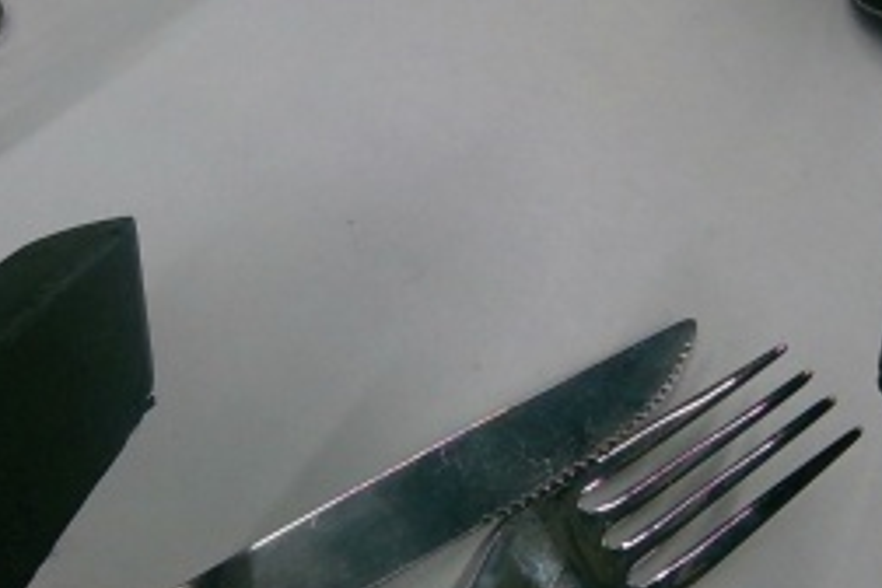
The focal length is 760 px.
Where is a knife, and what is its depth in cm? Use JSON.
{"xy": [498, 463], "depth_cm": 12.6}
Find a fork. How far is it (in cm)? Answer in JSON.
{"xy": [554, 561], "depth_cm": 11.9}
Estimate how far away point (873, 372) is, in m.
0.147
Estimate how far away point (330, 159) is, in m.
0.166
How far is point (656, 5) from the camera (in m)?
0.210
